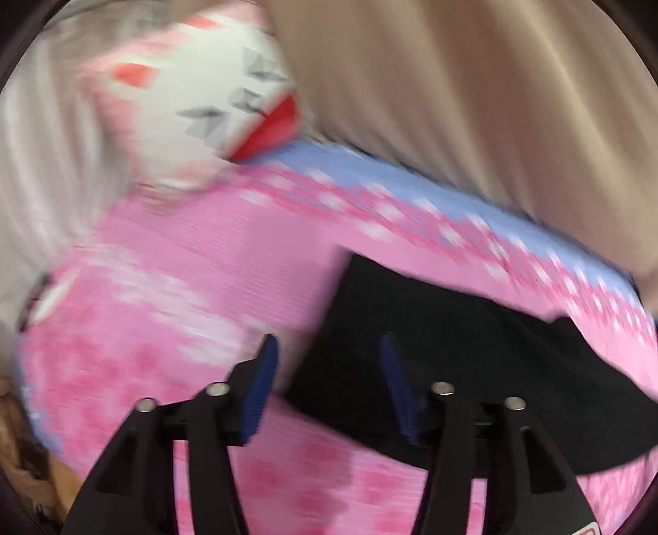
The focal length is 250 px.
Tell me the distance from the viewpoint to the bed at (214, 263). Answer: about 0.290 metres
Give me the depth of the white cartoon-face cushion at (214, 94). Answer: about 0.286 metres
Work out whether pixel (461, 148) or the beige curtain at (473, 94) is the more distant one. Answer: pixel (461, 148)
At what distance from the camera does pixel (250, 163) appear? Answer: about 0.455 metres
